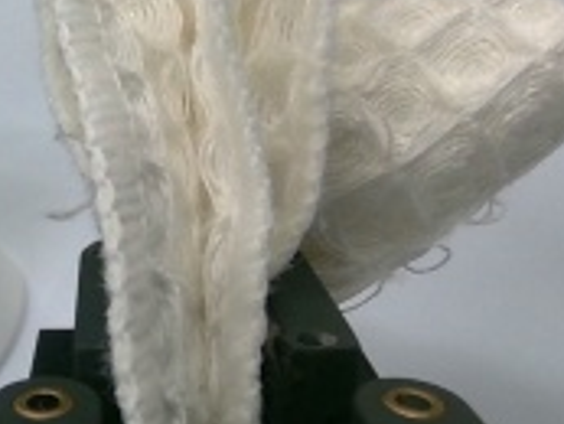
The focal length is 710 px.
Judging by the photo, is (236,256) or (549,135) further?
(549,135)

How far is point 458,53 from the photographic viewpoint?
107mm

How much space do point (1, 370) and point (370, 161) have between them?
18.0cm

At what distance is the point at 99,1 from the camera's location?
80mm

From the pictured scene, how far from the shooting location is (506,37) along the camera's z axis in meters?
0.107

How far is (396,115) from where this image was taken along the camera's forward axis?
0.105m

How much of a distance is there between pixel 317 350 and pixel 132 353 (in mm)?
20

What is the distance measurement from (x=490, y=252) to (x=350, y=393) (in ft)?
0.443

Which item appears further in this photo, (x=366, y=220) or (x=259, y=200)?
(x=366, y=220)

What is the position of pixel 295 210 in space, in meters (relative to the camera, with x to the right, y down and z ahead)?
(0.001, 0.000, 0.087)

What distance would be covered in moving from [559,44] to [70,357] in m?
0.077

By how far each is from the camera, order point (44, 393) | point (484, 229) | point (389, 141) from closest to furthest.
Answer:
point (44, 393) < point (389, 141) < point (484, 229)

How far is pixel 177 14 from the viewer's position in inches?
3.26

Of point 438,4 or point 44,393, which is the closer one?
point 44,393

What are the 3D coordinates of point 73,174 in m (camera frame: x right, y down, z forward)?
(-0.089, -0.017, 0.296)

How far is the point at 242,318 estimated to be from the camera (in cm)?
7.7

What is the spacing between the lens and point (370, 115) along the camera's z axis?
0.340ft

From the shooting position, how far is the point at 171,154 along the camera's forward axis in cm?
7.9

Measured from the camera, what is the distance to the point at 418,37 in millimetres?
109

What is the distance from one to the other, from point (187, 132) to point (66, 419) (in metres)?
0.034

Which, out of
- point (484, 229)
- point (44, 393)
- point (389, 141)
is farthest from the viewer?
point (484, 229)

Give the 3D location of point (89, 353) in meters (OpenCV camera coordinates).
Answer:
(-0.022, 0.016, 0.077)

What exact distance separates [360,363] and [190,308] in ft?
0.064
